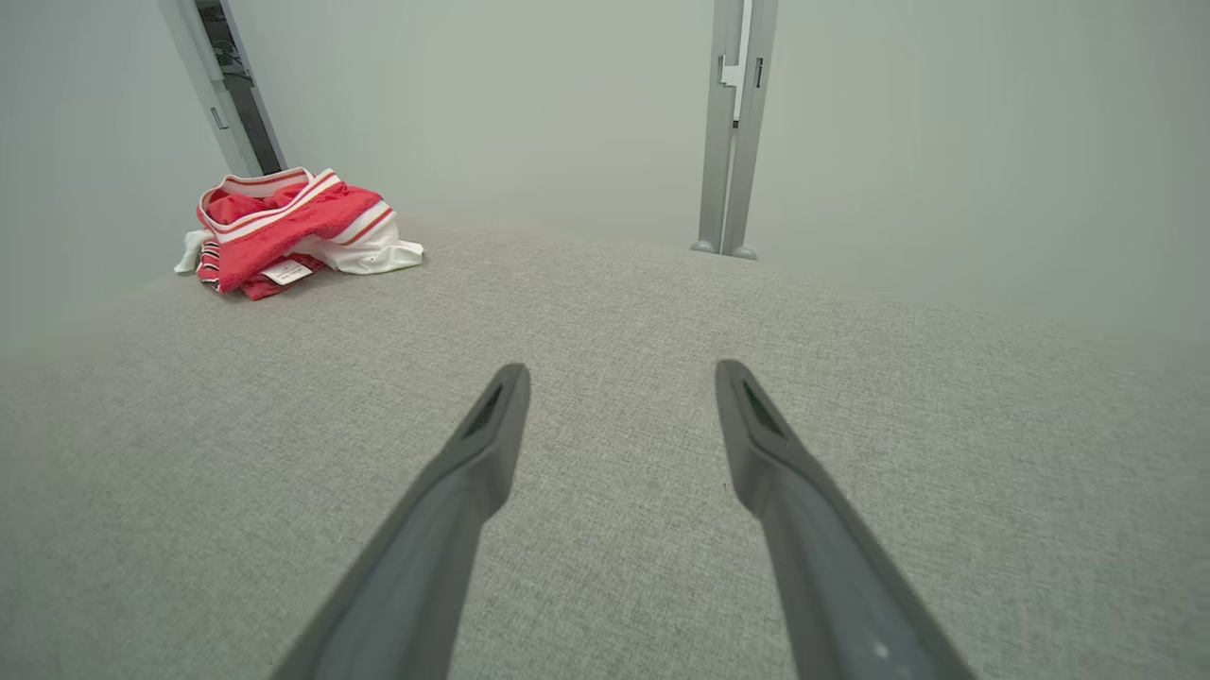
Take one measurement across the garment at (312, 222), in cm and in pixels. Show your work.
Actual size ≈ 16.6 cm
Endpoints: (213, 236), (395, 212)
Size in the image = √((395 − 213)² + (236 − 212)²) = 184 px
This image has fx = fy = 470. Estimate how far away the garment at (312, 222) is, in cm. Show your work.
Depth = focal length × actual size / size in the image = 470 × 16.6 / 184 = 42.4 cm
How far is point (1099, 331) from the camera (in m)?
0.306
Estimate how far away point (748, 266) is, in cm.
40.0
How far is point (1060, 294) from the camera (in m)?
0.593
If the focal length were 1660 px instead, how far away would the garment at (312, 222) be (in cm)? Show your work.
Depth = focal length × actual size / size in the image = 1660 × 16.6 / 184 = 149.8 cm
